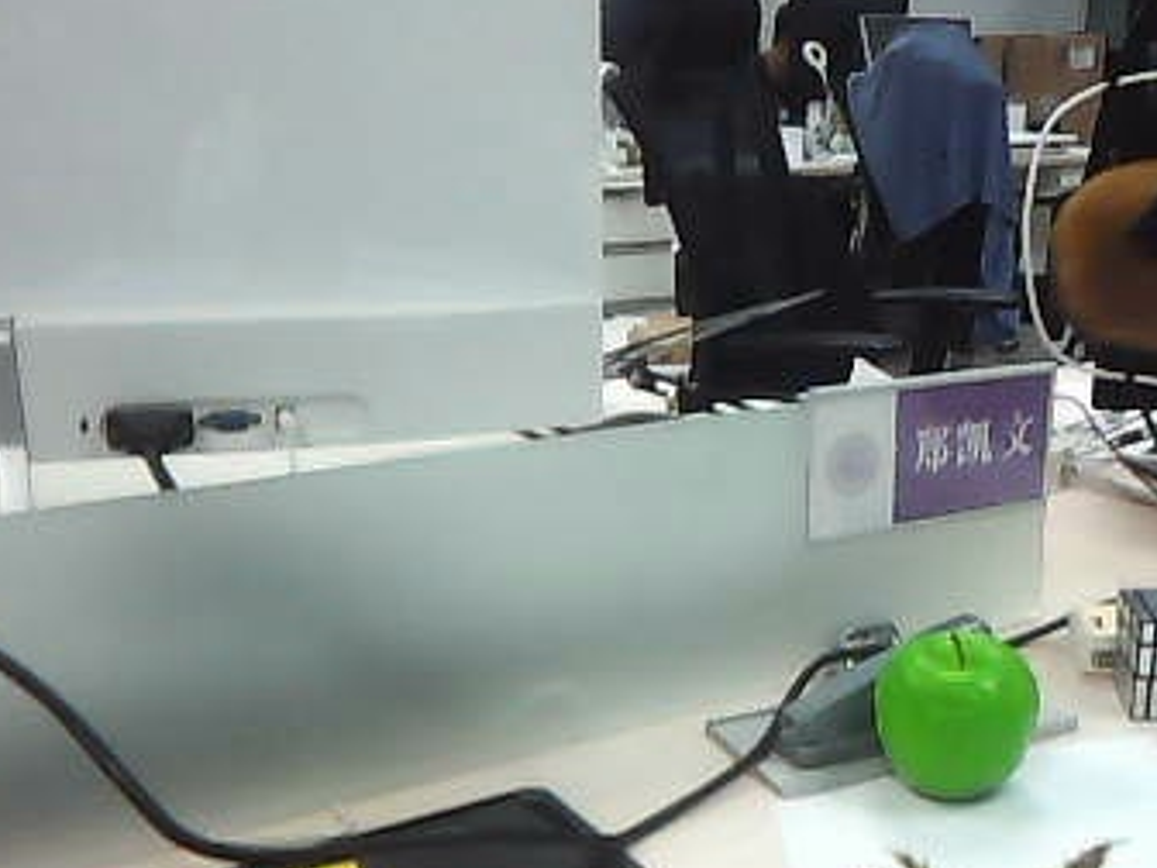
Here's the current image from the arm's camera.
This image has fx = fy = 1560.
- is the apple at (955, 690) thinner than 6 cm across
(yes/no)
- no
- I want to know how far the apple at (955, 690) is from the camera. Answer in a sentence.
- From the viewpoint of this photo, the apple at (955, 690) is 0.729 m away.
